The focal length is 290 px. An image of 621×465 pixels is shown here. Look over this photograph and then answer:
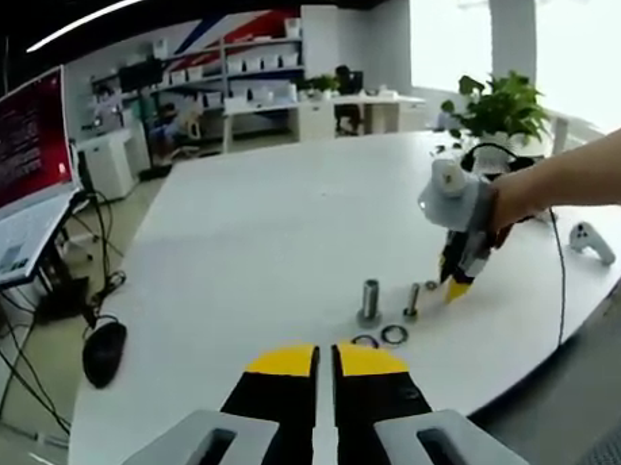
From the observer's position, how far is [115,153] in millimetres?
2863

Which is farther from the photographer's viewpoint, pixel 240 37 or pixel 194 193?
pixel 240 37

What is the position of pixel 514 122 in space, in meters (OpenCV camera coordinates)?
(0.703, -0.372, 0.748)

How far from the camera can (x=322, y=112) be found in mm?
2967

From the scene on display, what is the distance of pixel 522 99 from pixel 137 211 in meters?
3.367

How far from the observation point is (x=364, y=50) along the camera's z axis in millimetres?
5088

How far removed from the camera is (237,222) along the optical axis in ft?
2.079

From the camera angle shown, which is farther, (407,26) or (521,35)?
(407,26)

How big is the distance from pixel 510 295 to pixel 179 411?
1.584 ft

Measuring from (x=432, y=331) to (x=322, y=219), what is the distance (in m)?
0.349

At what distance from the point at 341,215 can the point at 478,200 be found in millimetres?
372

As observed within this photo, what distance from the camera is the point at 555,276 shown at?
14.53 inches

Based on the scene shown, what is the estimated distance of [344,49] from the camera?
5.019m

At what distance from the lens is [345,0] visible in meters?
4.467

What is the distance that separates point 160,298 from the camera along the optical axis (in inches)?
16.66

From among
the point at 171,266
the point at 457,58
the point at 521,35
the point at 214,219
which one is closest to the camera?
the point at 171,266

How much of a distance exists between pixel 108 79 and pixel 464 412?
22.213 ft

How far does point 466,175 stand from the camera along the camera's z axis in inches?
10.46

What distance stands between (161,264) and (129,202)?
3247 mm

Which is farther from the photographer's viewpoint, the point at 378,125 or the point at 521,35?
the point at 378,125

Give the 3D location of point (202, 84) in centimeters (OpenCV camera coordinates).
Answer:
(-218.3, -290.5, 485.3)

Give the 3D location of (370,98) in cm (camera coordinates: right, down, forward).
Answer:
(75.1, -170.5, 330.1)

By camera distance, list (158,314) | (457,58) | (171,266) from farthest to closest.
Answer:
1. (457,58)
2. (171,266)
3. (158,314)
